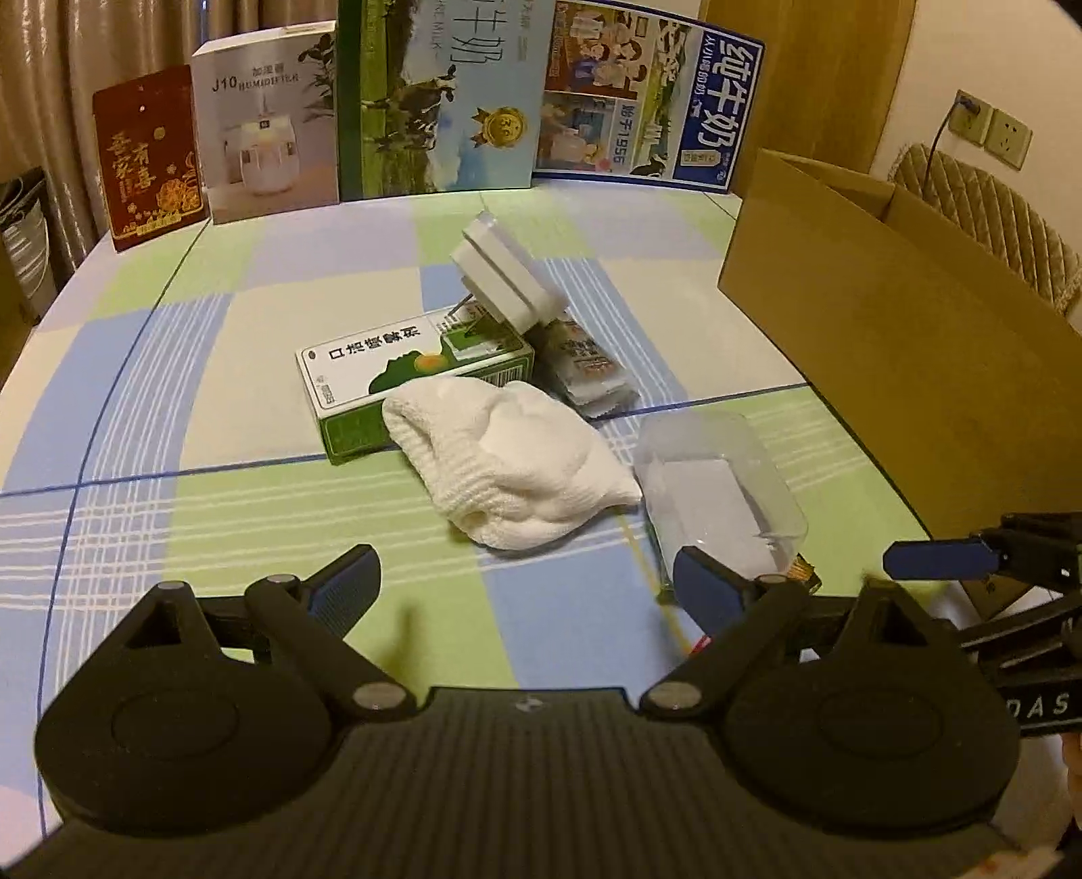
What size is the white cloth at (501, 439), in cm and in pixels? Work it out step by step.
Real size ≈ 8.1 cm
Endpoints: (462, 377), (561, 535)
Size in pixels = √((561 - 462)² + (535 - 377)²) = 186 px
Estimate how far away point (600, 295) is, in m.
0.360
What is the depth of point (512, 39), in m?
0.366
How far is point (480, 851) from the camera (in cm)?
3.6
